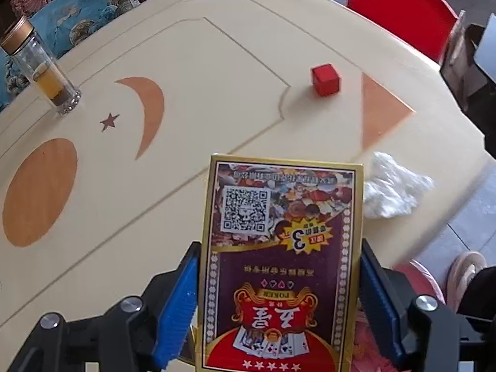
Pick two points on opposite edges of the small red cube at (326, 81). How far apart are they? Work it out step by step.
True span ~ 4.2 cm
Edge pixels: (322, 64), (330, 95)
Apparent span = sqrt((330 - 322)**2 + (95 - 64)**2) = 32 px
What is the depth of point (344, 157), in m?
0.331
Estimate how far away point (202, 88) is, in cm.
41.1
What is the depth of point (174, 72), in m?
0.440
